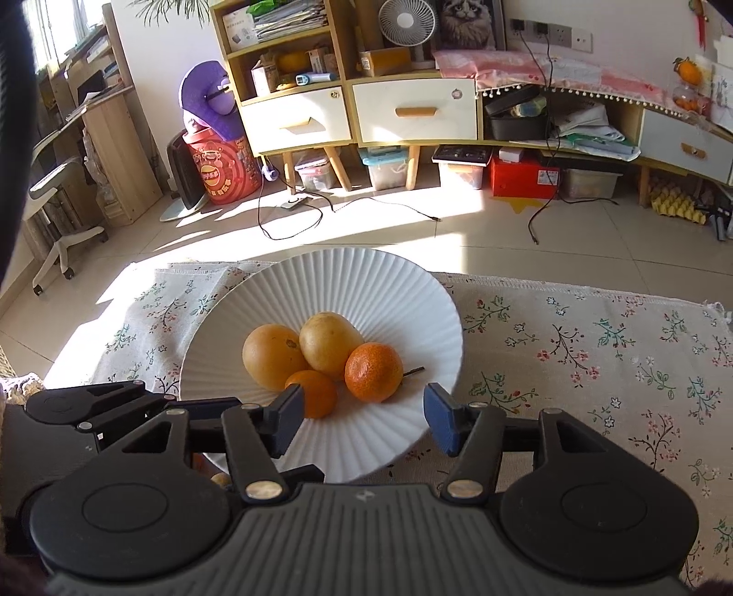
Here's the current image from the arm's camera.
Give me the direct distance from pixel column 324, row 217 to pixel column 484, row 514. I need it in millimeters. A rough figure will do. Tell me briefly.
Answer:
It's about 1067 millimetres.
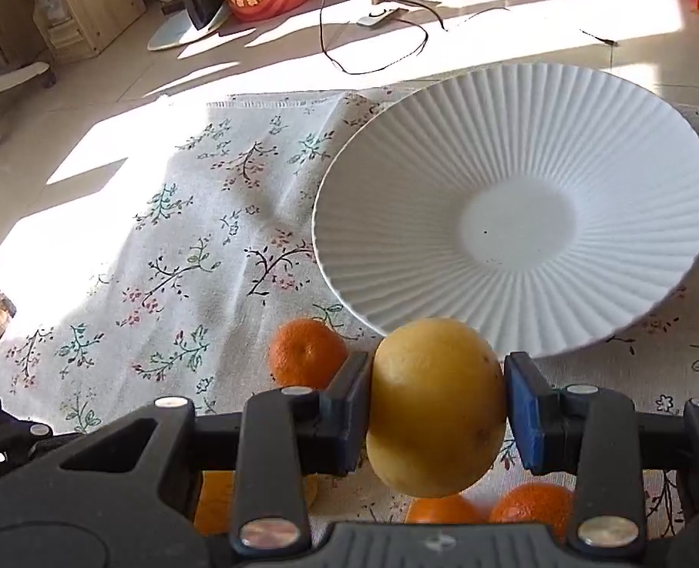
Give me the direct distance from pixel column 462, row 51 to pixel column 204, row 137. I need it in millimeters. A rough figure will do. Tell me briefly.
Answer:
It's about 701 millimetres.
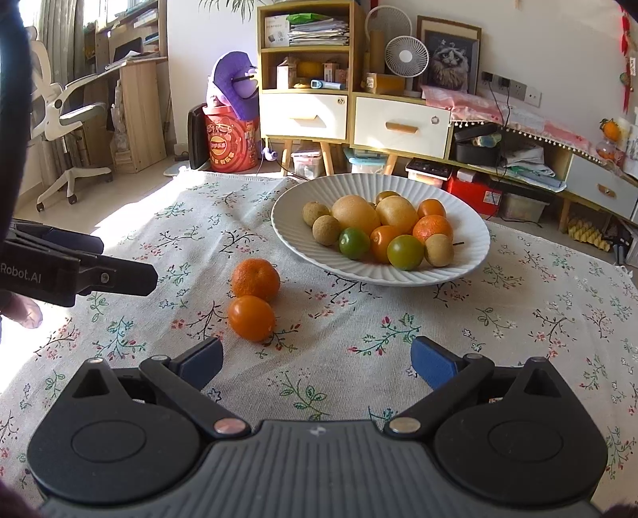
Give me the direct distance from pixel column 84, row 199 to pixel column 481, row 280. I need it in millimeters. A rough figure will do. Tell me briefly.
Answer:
It's about 1790 millimetres.
